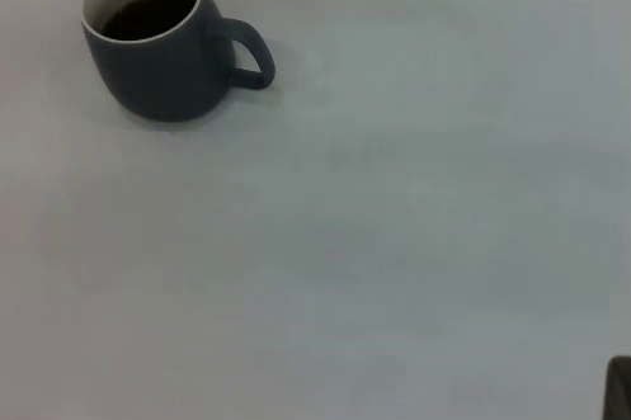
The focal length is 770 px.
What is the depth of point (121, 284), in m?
0.524
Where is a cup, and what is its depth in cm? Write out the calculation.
Location: (159, 39)
Edges: (96, 67), (220, 13)
Apparent size = sqrt((220 - 96)^2 + (67 - 13)^2) = 135 px
Physical size: about 9.7 cm
Distance = focal length * physical size / apparent size = 770 * 9.7 / 135 = 55.3 cm
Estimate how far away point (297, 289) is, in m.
0.519
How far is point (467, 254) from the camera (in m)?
0.530
